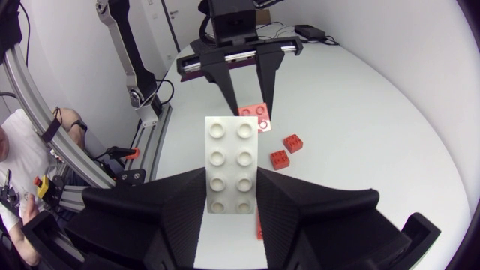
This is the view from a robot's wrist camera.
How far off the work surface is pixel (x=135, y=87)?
Roughly 0.167 metres
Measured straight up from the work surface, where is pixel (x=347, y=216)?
Roughly 0.253 metres
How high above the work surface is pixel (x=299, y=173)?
Roughly 0.000 metres
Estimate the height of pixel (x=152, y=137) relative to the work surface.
Roughly 0.037 metres
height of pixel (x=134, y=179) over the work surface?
Roughly 0.047 metres
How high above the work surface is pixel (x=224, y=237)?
Roughly 0.000 metres
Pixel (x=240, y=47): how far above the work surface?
Roughly 0.243 metres
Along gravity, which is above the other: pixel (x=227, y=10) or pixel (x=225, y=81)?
Pixel (x=227, y=10)
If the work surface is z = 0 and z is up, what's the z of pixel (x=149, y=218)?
Roughly 0.266 metres
